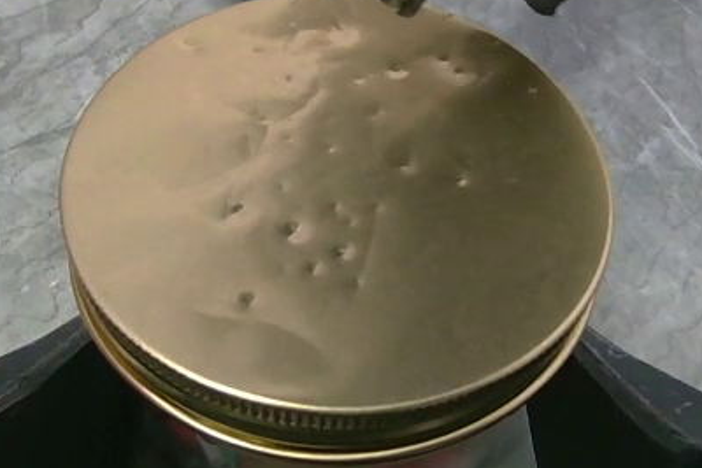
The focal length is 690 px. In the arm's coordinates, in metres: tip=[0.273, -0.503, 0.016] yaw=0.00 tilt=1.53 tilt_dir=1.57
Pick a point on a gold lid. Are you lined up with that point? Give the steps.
Gold lid: pixel (334, 204)
Spot straight below the gripper: (342, 312)
Error right in the image ≈ -0.005 m
Error up in the image ≈ -0.014 m (as if seen from straight overhead; perspective puts the point's pixel above the landing spot)
Image right, in the arm's axes = (cos(yaw), sin(yaw)) = (cos(0.00), sin(0.00)) = (1.000, 0.000)
Image up, in the arm's axes = (-sin(yaw), cos(yaw)) = (0.000, 1.000)
Move = error right × image right + error up × image up = -0.005 × (1.000, 0.000) + (-0.014) × (0.000, 1.000) = (-0.005, -0.014) m
Goal = tip + move = (0.273, -0.503) + (-0.005, -0.014) = (0.268, -0.517) m
Distance to move = √((-0.005)² + (-0.014)²) = 0.015 m
Lined up (within 0.02 m)? 0.015 < 0.02, so yes
